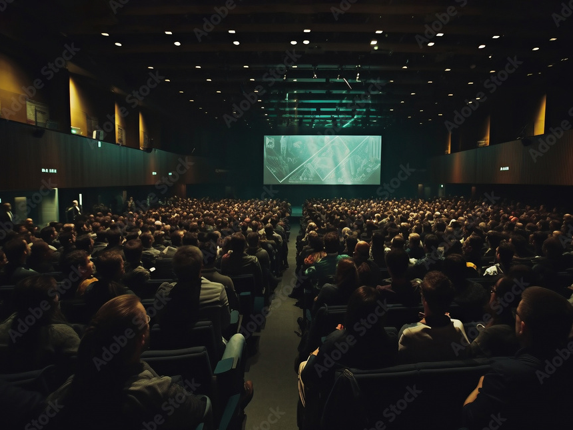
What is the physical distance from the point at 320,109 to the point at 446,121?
30.1ft

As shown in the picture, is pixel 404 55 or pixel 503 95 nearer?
pixel 404 55

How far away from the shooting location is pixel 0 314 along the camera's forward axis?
10.7 ft

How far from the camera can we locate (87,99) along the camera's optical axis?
1573cm

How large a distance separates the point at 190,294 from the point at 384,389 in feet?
4.67

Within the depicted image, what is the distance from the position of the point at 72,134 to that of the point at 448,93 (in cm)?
1584

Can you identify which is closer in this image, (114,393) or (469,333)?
(114,393)

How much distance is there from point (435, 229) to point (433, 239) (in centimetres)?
204

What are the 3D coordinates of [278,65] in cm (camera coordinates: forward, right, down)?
(1454, -27, -557)

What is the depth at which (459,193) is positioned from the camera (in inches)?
957

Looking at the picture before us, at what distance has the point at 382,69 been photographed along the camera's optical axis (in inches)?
580

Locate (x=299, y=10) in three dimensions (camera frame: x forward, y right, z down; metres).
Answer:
(9.62, 0.33, -5.04)

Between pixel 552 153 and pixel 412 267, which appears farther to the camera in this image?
pixel 552 153

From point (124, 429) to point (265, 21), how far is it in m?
11.6

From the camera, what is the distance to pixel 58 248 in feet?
22.0

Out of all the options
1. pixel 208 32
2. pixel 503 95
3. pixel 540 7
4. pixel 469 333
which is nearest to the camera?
pixel 469 333

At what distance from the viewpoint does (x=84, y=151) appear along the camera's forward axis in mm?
13979

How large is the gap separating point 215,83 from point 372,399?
17.9m

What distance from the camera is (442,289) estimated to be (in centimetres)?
219

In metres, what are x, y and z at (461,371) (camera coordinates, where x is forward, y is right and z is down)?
(1.68, 0.76, 0.68)

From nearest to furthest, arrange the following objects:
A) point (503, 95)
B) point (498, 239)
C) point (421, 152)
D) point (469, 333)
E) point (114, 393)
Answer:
point (114, 393), point (469, 333), point (498, 239), point (503, 95), point (421, 152)

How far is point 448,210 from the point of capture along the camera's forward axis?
13.2m

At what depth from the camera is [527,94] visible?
672 inches
